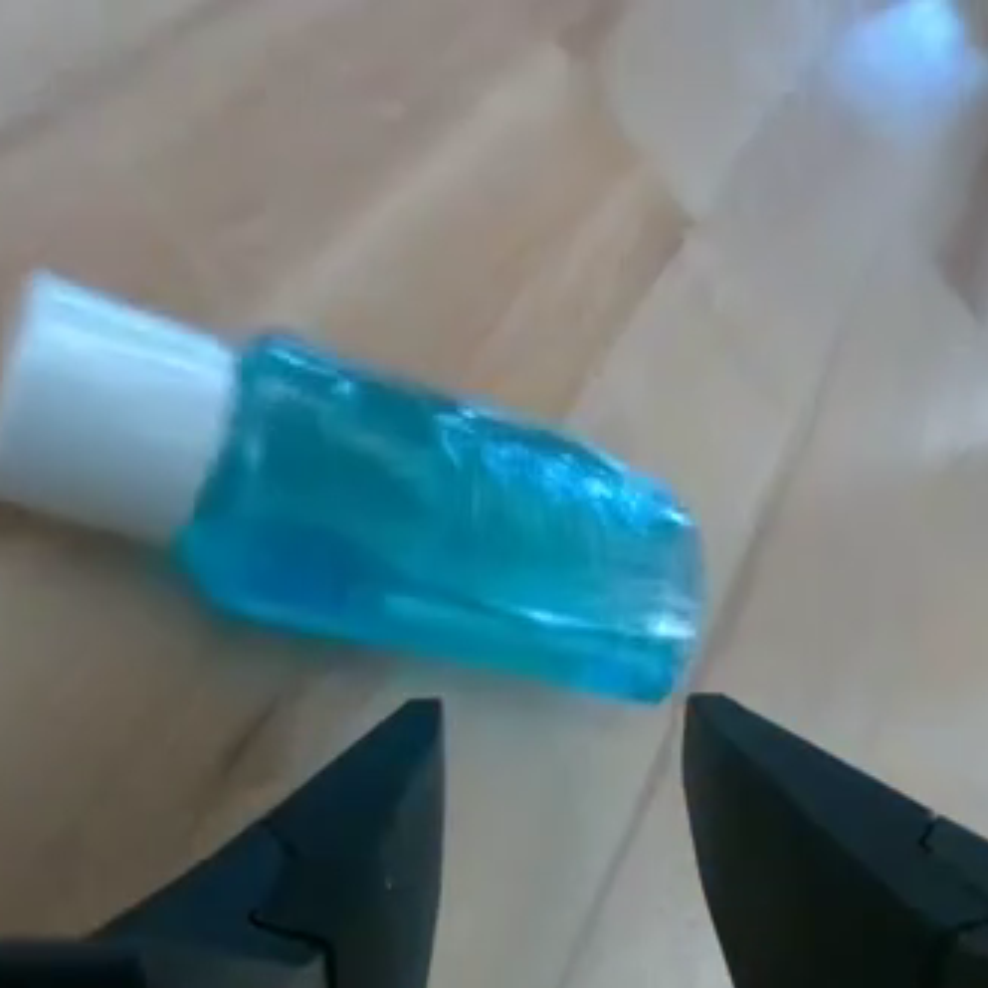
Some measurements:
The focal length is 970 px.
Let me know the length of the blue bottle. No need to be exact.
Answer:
about 9 cm
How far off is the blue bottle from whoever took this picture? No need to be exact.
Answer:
about 10 cm
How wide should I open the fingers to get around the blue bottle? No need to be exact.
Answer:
about 3 cm
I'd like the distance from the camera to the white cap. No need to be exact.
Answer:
about 9 cm
